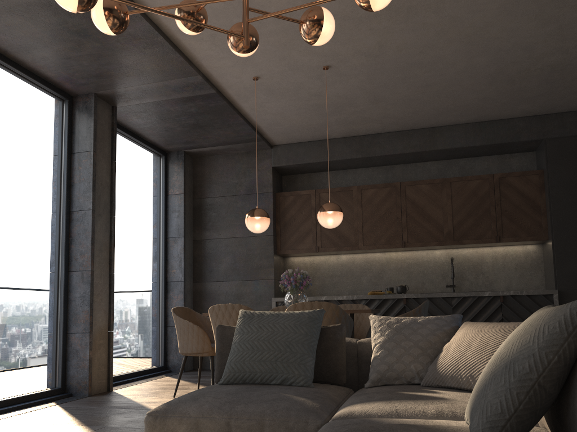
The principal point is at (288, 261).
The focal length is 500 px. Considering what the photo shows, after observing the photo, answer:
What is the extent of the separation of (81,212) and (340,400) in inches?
141

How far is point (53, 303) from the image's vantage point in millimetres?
4736

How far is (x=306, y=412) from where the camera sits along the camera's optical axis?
2.09 meters

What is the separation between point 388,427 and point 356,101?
4.53 m

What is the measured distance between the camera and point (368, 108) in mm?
5680

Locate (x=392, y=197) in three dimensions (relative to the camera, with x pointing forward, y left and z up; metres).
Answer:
(6.49, -1.36, 0.84)

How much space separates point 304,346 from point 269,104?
143 inches

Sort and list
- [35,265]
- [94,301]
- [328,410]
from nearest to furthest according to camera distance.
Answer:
[328,410], [35,265], [94,301]

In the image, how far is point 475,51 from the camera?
4.46 m

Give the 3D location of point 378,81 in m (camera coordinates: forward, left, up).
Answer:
(5.00, -0.91, 1.82)

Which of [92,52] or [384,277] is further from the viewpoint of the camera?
[384,277]

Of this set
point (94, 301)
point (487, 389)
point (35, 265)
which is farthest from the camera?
point (94, 301)

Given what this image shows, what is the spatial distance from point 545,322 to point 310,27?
193 centimetres

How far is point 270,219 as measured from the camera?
6.76 m

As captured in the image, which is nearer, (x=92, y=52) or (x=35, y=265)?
(x=92, y=52)

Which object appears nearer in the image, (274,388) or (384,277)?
(274,388)

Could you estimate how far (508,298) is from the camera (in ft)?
19.0

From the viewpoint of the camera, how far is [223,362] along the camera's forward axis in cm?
293

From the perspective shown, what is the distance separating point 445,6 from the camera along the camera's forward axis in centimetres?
379

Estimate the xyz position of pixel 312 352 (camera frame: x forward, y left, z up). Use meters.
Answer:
(2.64, -0.13, -0.49)

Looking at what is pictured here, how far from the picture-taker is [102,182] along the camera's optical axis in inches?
202

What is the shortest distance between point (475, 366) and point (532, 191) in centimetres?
455

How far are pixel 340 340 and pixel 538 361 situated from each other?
1.56 metres
